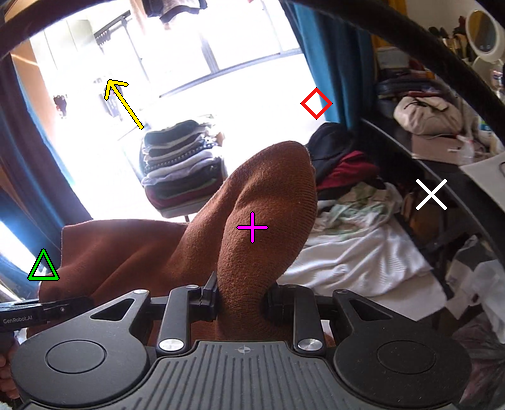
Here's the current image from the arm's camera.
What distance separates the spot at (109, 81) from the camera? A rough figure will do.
6ft
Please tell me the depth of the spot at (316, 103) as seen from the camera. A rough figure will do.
7ft
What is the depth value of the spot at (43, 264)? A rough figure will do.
4ft
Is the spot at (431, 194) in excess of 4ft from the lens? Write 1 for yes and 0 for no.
0
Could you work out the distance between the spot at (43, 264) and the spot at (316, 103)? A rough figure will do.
9ft
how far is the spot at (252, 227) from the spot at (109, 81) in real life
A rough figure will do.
9ft
